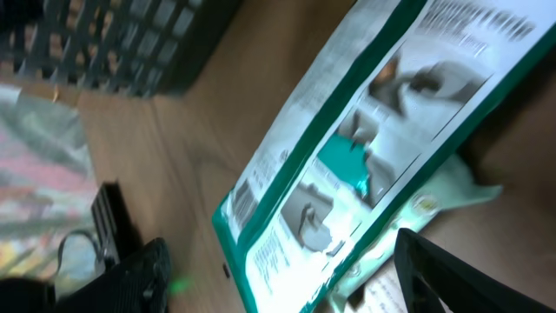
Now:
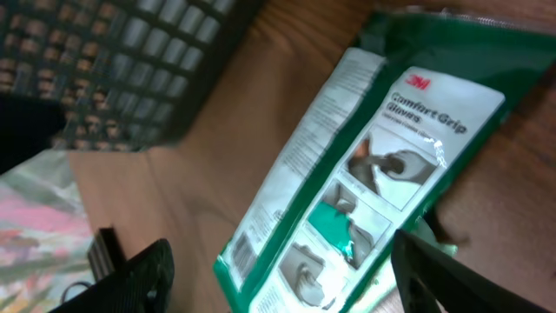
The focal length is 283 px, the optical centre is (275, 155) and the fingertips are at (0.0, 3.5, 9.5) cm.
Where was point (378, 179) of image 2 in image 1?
[407, 100]
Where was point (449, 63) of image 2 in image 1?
out of view
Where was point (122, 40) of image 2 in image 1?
out of view
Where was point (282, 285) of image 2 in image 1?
[282, 231]
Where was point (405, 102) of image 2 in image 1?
[450, 6]
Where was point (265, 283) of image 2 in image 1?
[265, 231]
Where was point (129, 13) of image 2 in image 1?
out of view
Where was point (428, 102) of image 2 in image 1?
[482, 0]
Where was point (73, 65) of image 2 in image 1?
out of view
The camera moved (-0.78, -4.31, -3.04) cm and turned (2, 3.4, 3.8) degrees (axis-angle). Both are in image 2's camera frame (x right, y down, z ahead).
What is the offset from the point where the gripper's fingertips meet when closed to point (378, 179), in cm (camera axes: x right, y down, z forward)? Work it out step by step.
Match in image 1: (407, 100)
Lens distortion: small
Corrected for the turn = (407, 100) rotated by (-2, -3.4, -3.8) degrees = (383, 104)
Shift in y = 104 - 179 = -75 px
Pixels from centre = 104 - 155 = -51 px
Depth = (focal length × move down - pixels from centre × move ahead) / shift = (283 × (-4.31) - (-51) × (-3.04)) / (-75) = (-1219.73 - 155.04) / (-75) = -1374.77 / (-75) = 18.3 cm
Right of the camera = (x - centre x) × depth / focal length = (378 - 275) × 18.3 / 283 = 6.7 cm
Down from the camera = (y - centre y) × depth / focal length = (179 - 155) × 18.3 / 283 = 1.6 cm
Offset = (right, down, depth) - fingertips = (6.7, 1.6, 18.3) - (0.0, 3.5, 9.5) = (6.7, -1.9, 8.8) cm
Is that point where the fingertips would close? no
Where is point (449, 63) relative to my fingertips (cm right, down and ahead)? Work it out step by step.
Match in image 1: out of view, so can't triangulate
Estimated depth ≈ 17.6 cm
Right of the camera ≈ 11.0 cm
Down from the camera ≈ -5.8 cm
Offset = (right, down, depth) - fingertips = (11.0, -5.8, 17.6) - (0.0, 3.5, 9.5) = (11.0, -9.3, 8.1) cm
Is that point where the fingertips would close? no
